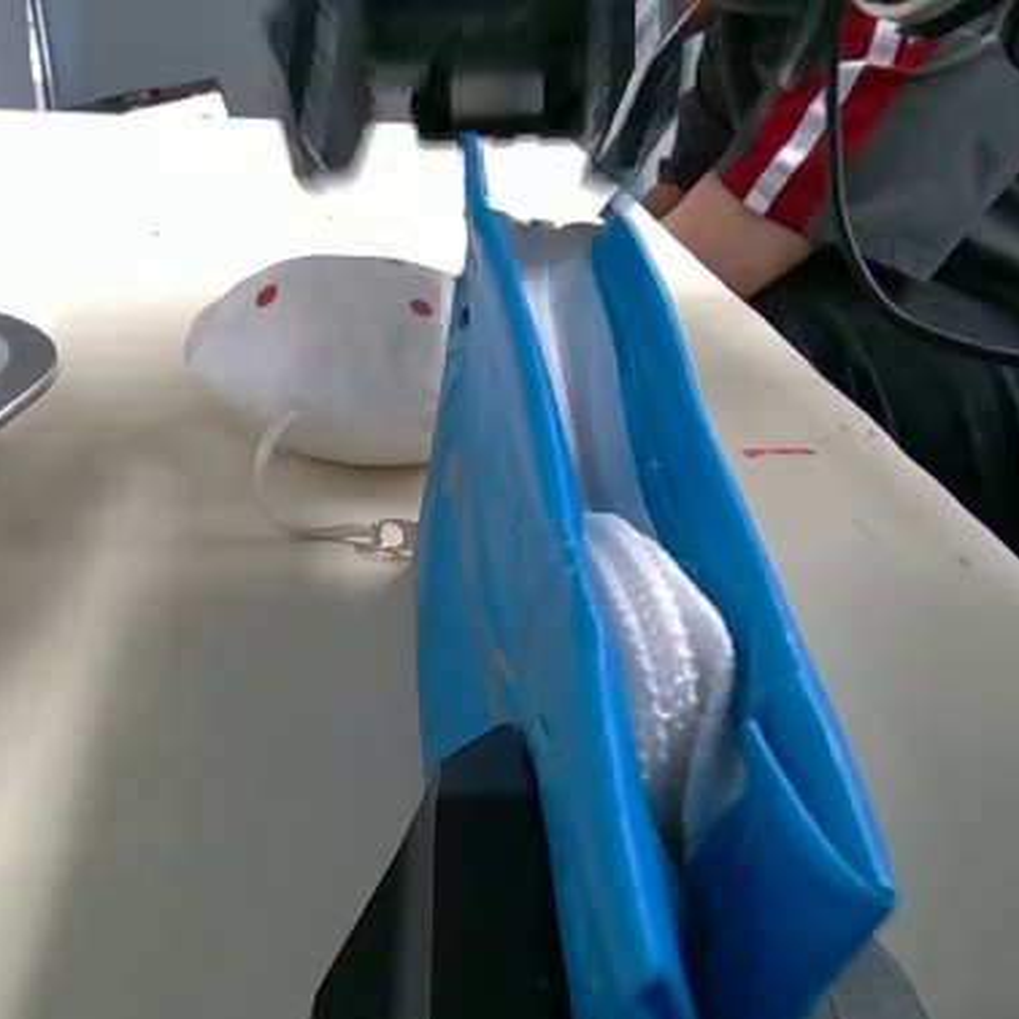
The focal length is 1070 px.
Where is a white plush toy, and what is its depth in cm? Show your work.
Position in the image: (320, 344)
Edge pixels: (301, 452), (327, 256)
Size in the image = √((327 - 301)² + (452 - 256)²) = 198 px
Physical size ≈ 4.5 cm
Depth = focal length × physical size / size in the image = 1070 × 4.5 / 198 = 24.3 cm
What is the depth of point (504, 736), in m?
0.081
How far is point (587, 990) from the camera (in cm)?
6.1
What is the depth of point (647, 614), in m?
0.074
